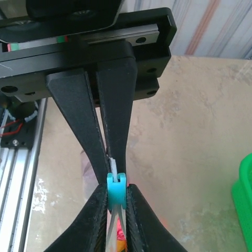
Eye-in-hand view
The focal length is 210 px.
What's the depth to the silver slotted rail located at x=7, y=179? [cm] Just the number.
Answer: 42.0
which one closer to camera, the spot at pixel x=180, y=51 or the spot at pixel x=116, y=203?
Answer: spot at pixel x=116, y=203
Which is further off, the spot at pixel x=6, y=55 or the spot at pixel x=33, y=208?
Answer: spot at pixel x=33, y=208
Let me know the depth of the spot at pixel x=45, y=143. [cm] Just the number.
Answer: 47.3
